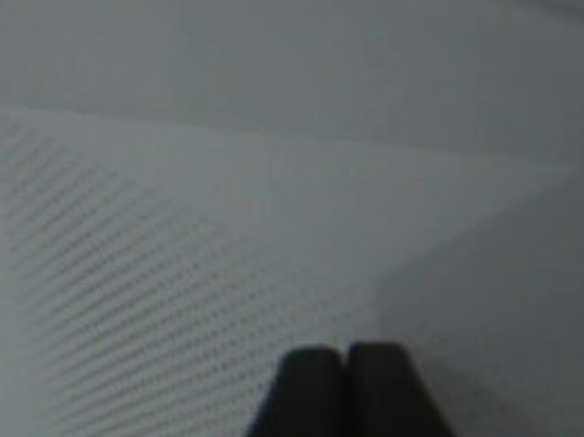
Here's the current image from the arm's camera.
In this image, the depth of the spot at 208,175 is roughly 134 mm.
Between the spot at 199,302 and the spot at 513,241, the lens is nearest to the spot at 513,241.
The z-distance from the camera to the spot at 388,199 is 117 mm.
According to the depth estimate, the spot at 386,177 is 116 mm from the camera.
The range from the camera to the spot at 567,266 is 106 mm.
